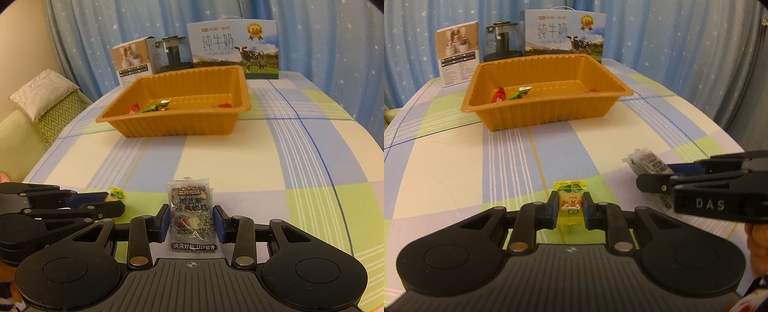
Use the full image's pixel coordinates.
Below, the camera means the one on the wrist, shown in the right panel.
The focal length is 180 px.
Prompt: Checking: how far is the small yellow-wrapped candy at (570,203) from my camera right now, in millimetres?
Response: 148

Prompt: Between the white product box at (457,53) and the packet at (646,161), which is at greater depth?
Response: white product box

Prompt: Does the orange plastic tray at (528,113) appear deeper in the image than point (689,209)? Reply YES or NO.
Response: YES

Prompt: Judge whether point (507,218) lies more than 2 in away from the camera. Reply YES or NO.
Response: YES

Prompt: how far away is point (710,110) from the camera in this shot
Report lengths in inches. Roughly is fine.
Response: 35

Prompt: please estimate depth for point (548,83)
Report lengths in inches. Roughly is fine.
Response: 16

